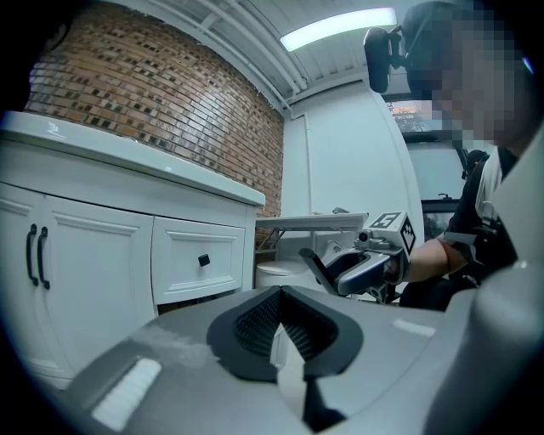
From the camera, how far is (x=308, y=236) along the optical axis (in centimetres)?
120.6

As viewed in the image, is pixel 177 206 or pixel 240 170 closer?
pixel 177 206

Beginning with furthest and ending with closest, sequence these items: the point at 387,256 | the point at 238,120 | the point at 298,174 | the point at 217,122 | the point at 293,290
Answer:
the point at 298,174 → the point at 238,120 → the point at 217,122 → the point at 387,256 → the point at 293,290

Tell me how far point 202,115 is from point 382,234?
1.231 m

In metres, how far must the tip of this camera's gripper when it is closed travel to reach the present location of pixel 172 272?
0.325

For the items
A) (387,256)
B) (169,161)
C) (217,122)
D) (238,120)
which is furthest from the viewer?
(238,120)

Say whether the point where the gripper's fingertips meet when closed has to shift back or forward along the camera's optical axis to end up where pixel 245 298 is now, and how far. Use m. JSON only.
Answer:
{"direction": "back", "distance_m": 0.030}

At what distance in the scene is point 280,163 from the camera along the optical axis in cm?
155.6

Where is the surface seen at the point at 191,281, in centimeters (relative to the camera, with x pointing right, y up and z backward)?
(-23.4, -18.1, -30.7)

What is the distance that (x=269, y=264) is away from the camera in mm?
908

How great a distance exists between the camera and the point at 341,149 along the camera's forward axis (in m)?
1.231

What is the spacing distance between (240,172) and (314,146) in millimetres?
985

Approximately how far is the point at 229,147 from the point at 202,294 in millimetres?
1050

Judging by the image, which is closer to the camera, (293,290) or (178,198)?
(293,290)

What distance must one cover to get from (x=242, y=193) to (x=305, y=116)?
1.843 m

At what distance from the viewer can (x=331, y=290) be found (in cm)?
16.3

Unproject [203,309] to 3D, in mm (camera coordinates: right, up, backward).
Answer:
(-41, -54, -60)

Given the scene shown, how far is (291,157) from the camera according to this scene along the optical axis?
1560 millimetres

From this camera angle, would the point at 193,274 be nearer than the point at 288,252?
Yes

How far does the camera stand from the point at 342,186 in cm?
117.9

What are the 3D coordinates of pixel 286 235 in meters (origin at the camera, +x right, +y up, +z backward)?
(0.126, -0.185, -1.323)

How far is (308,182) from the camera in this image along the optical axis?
1383mm

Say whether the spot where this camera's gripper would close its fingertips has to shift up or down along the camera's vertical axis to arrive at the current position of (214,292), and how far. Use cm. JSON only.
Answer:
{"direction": "down", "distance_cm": 18.4}

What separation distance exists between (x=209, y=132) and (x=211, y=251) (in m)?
0.924

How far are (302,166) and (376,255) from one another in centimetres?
146.4

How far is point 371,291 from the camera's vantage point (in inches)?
7.35

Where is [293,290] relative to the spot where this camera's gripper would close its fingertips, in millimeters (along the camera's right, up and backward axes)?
(8, -7, 12)
